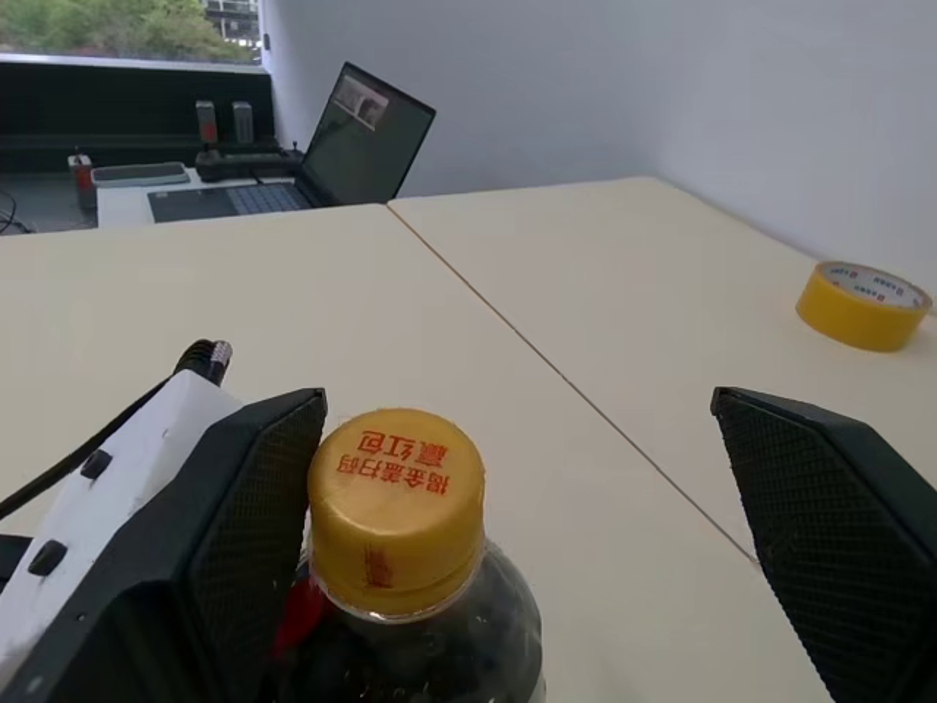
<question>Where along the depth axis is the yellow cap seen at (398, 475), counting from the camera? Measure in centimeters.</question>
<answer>approx. 8.8 centimeters</answer>
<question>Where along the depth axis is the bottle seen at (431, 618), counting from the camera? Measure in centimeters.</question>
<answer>approx. 9.2 centimeters</answer>
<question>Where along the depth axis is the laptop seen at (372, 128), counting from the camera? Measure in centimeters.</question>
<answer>approx. 91.7 centimeters</answer>
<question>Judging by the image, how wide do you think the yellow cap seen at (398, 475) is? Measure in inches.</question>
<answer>approx. 1.0 inches</answer>
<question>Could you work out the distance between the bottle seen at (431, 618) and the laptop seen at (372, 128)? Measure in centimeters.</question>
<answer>approx. 92.7 centimeters</answer>
